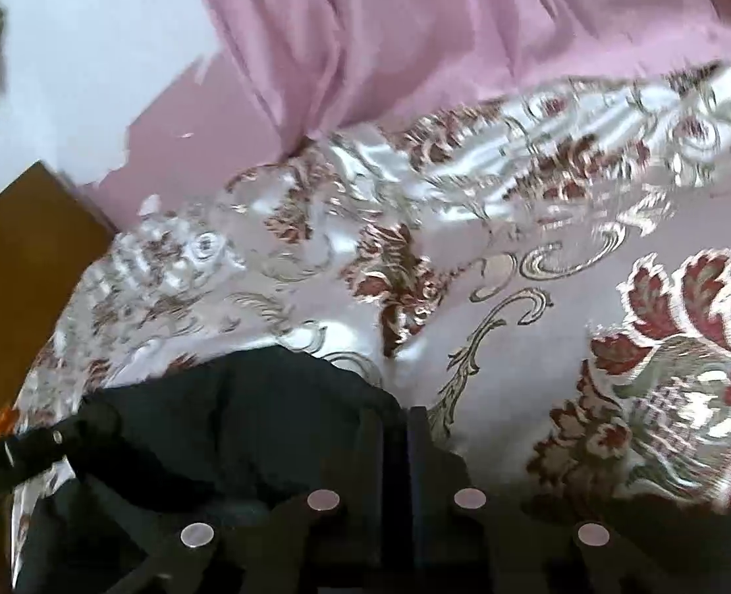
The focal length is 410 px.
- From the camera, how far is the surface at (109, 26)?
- approx. 77 cm
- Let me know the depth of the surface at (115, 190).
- approx. 114 cm
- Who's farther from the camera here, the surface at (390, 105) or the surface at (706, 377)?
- the surface at (390, 105)
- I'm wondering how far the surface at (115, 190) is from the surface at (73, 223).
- approx. 20 cm
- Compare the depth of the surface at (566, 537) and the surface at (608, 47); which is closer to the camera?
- the surface at (566, 537)
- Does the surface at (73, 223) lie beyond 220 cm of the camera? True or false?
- false
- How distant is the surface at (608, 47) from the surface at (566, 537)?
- approx. 82 cm
